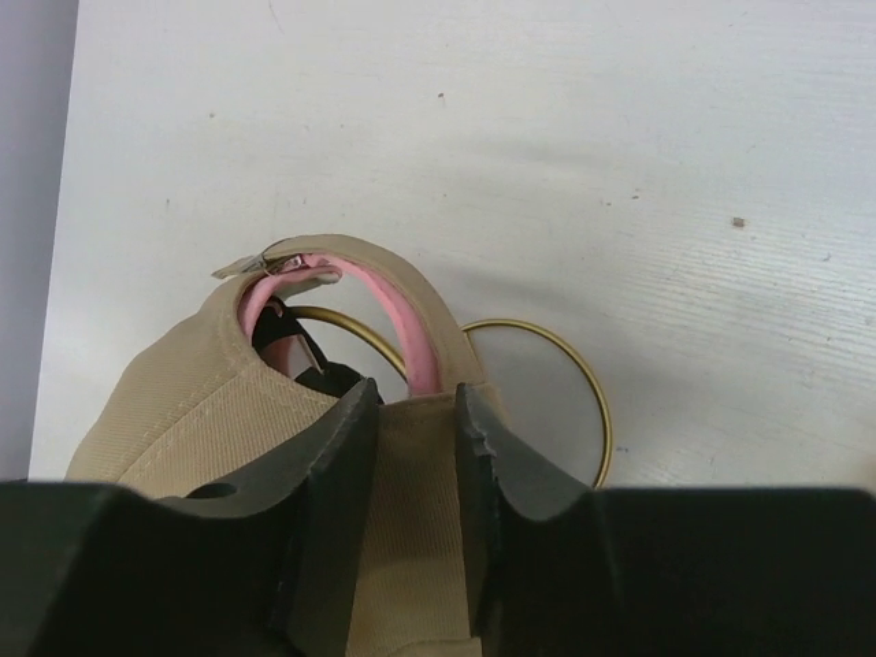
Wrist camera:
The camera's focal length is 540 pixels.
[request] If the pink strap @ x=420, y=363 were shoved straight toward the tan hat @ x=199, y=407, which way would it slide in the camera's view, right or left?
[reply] left
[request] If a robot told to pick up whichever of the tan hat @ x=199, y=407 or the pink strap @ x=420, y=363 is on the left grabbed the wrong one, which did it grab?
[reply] the pink strap
